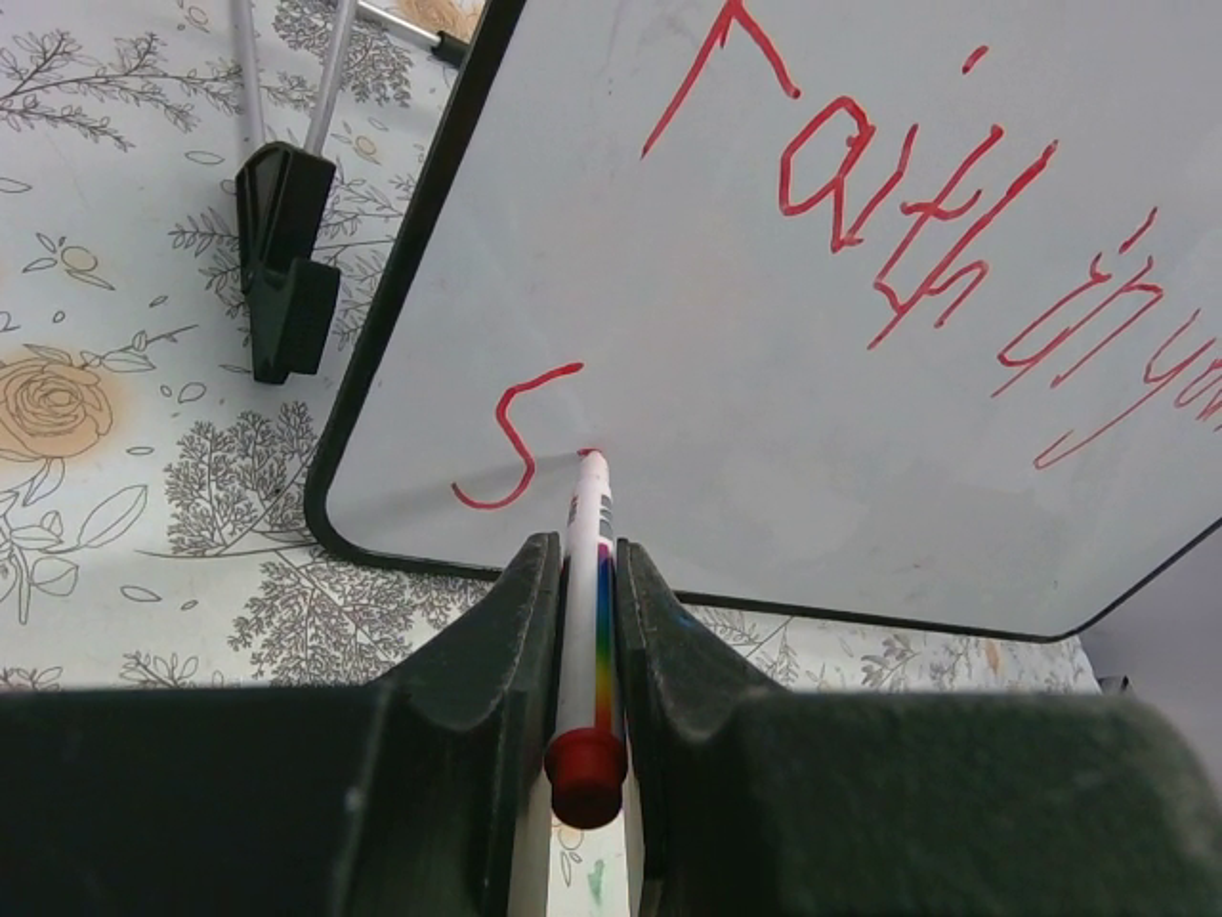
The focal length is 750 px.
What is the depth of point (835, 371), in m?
0.217
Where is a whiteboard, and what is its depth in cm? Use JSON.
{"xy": [871, 266], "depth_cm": 19.5}
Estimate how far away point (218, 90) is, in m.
0.243
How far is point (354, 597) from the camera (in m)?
0.215
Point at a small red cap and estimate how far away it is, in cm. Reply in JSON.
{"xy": [587, 759], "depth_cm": 8.7}
